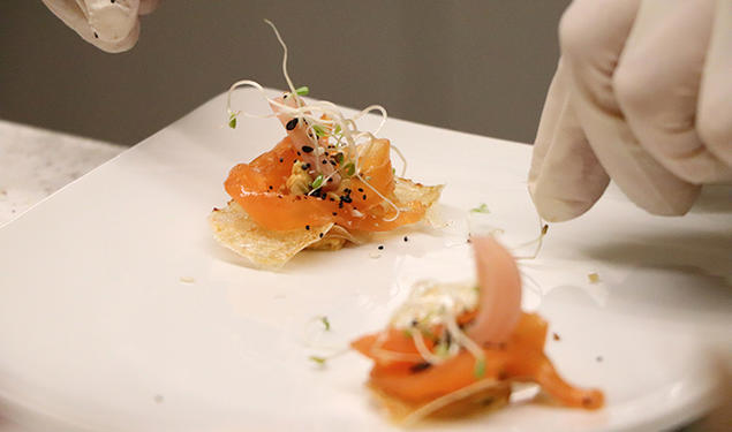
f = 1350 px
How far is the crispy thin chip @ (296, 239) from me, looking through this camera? 37.1 centimeters
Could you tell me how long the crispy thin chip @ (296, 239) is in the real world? 6.2 centimeters
